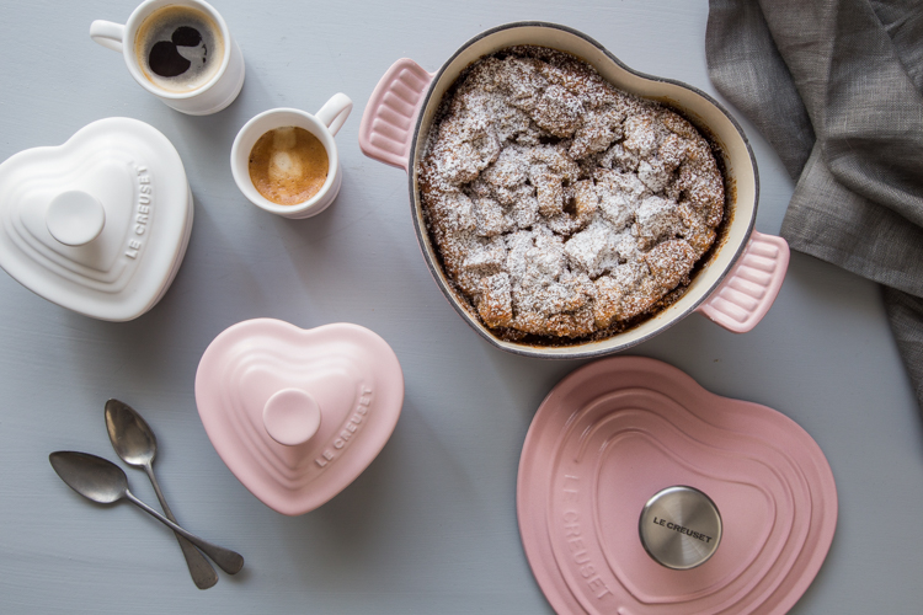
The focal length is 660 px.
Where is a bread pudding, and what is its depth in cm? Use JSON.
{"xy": [565, 198], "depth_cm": 32.7}
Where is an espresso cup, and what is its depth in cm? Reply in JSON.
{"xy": [287, 123], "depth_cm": 33.8}
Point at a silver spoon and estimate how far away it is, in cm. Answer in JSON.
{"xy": [115, 490], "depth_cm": 37.4}
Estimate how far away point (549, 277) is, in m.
0.320
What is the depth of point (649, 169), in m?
0.320
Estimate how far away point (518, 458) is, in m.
0.382
